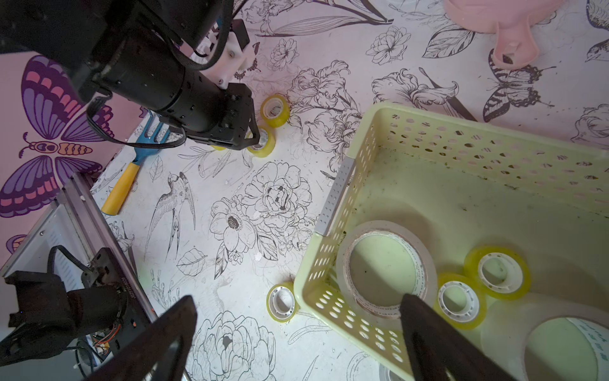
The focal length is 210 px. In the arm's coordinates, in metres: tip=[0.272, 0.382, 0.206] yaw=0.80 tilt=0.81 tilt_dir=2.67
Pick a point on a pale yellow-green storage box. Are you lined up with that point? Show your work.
Pale yellow-green storage box: at (332, 297)
Going straight down, the gripper lands at: (340, 280)
Gap right in the image ≈ -0.012 m
Gap up in the image ≈ -0.019 m
Image right, in the arm's axes = (cos(yaw), sin(yaw)) = (cos(0.80), sin(0.80)) = (0.697, 0.717)
Image up, in the arm's axes = (-sin(yaw), cos(yaw)) = (-0.717, 0.697)
Move = gap right × image right + gap up × image up = -0.012 × (0.697, 0.717) + (-0.019) × (-0.717, 0.697) = (0.005, -0.022) m
Target = tip + move = (0.272, 0.382) + (0.005, -0.022) = (0.277, 0.360) m
Length of the move = √(0.005² + (-0.022)²) = 0.023 m
Lined up (within 0.02 m)? 0.023 ≥ 0.02, so no
